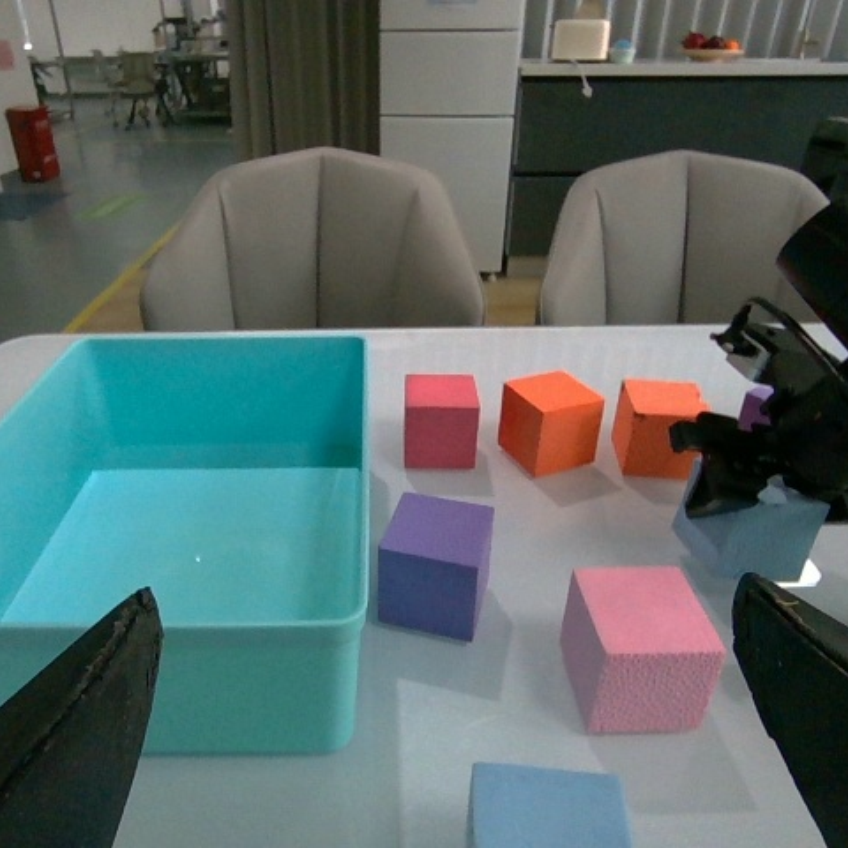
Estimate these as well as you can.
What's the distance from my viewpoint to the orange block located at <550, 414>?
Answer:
21.3 inches
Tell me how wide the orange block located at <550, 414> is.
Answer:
3.1 inches
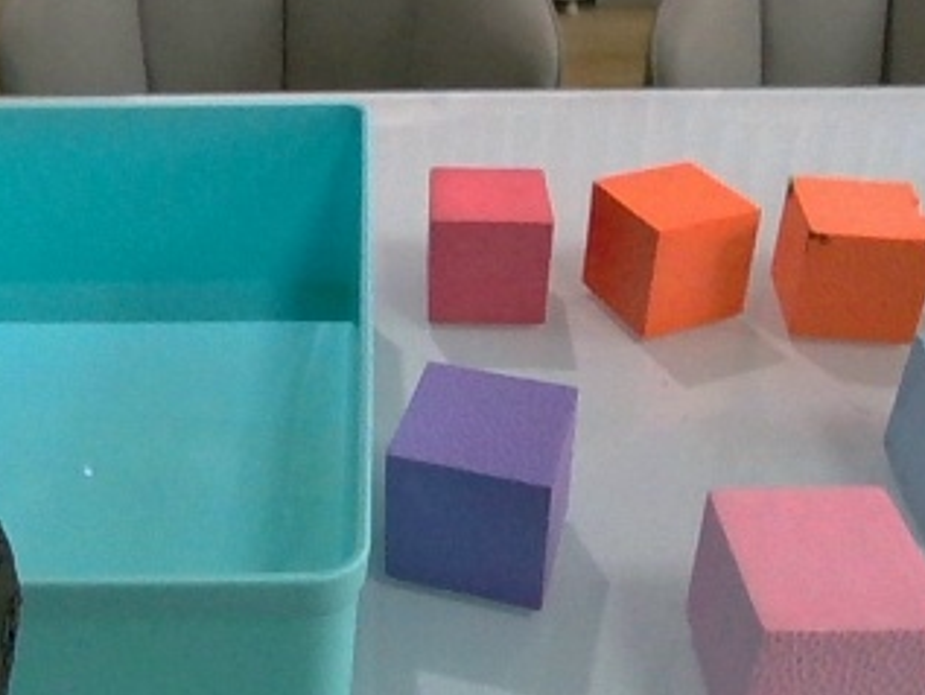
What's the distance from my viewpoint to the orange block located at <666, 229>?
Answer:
21.2 inches
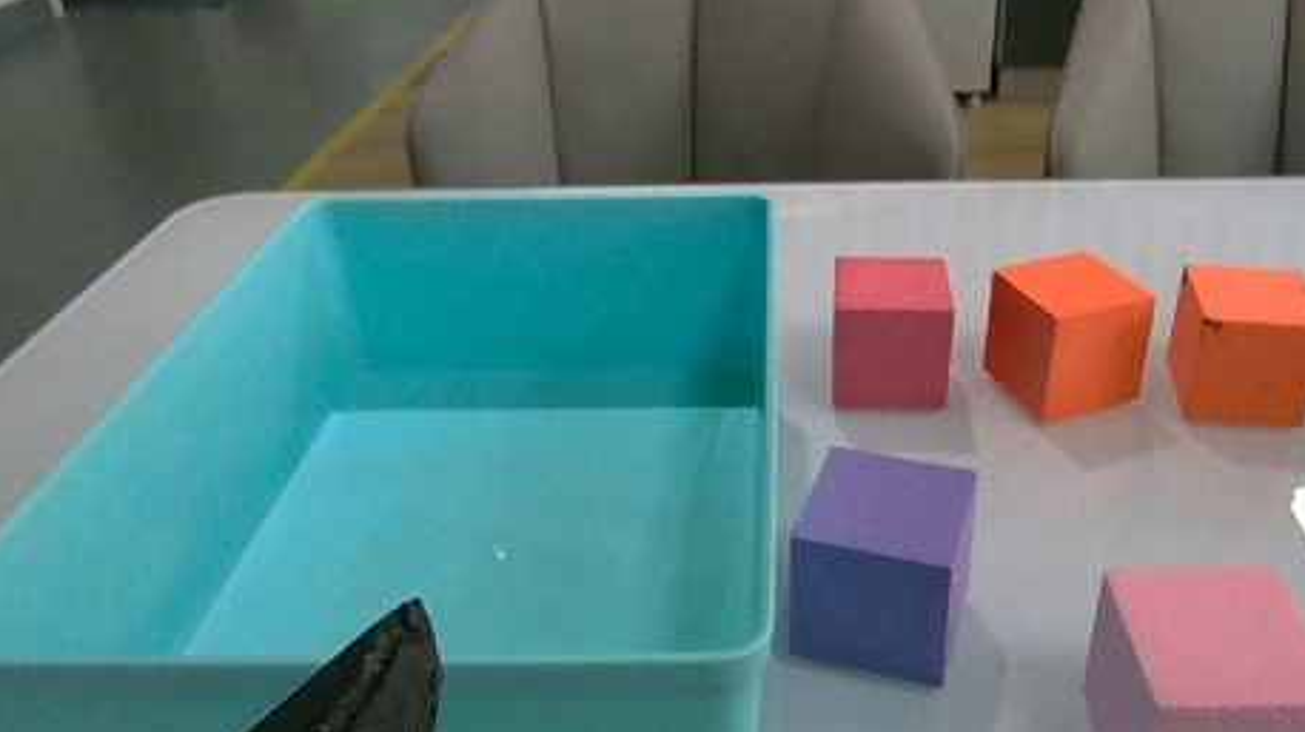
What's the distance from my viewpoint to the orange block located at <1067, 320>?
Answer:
21.3 inches
